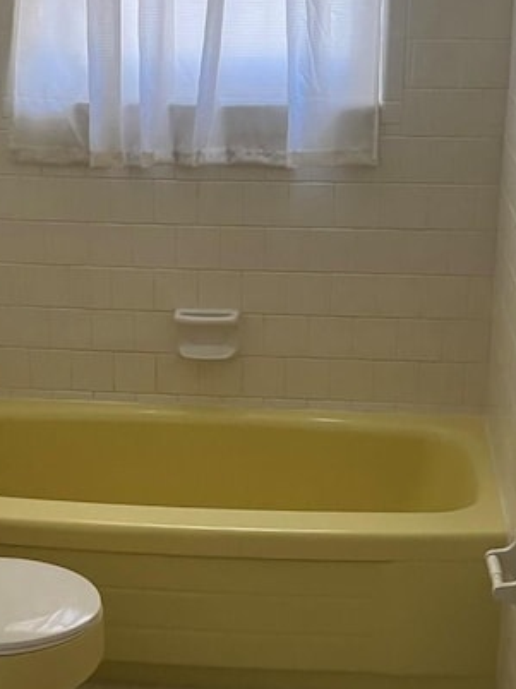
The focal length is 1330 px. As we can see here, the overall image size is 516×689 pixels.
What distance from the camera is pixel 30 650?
7.75ft

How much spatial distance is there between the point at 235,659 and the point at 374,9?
5.17ft

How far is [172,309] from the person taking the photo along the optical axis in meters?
3.54

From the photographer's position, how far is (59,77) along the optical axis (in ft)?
11.1

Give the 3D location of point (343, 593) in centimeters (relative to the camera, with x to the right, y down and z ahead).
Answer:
(19, 55, 293)

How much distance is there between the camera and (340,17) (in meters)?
3.28

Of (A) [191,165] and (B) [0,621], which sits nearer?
(B) [0,621]

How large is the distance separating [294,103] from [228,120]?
0.56ft

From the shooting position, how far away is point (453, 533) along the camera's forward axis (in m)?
2.90

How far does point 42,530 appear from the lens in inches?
115

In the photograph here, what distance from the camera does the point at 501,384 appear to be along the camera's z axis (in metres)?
3.18

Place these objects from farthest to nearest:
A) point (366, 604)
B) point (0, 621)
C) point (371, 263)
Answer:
point (371, 263)
point (366, 604)
point (0, 621)

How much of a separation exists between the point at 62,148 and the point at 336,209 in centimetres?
72

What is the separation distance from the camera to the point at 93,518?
294cm

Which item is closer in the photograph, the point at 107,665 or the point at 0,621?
the point at 0,621

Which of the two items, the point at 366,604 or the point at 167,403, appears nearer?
the point at 366,604

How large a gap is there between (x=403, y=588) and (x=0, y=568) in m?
0.89

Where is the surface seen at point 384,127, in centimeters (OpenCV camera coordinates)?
(31, -54, 338)

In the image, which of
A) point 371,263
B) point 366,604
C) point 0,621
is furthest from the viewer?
point 371,263

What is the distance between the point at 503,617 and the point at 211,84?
1449mm

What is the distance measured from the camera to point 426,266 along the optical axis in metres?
3.46

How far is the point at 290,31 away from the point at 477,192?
0.62m

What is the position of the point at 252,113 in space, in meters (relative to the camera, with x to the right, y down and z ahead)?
(-0.01, -0.57, 3.37)
